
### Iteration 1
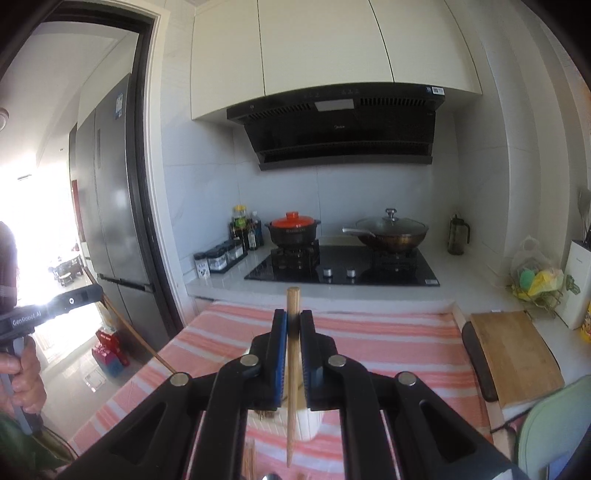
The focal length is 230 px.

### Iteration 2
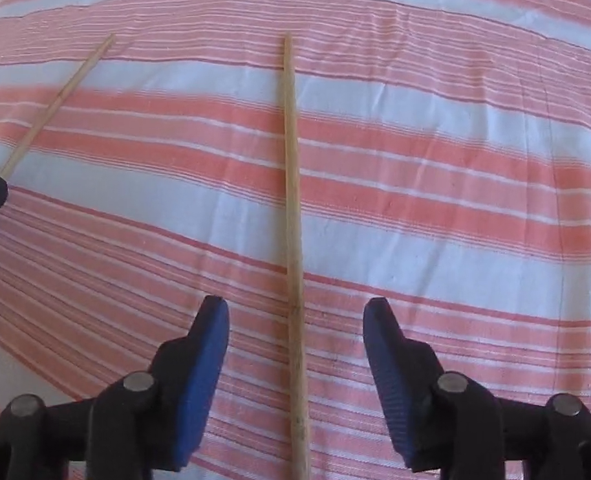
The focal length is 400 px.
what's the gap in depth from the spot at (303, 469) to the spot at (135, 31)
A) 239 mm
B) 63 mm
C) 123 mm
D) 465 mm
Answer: C)
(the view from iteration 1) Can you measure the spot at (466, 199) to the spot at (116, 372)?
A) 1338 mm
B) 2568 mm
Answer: B)
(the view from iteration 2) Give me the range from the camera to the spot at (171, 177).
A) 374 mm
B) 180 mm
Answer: B)
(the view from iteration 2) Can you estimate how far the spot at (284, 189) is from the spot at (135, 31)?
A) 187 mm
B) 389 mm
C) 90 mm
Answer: A)
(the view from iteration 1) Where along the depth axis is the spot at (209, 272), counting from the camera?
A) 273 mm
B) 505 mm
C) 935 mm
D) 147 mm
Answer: C)
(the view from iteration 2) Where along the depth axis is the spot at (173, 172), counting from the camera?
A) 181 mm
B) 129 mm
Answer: A)
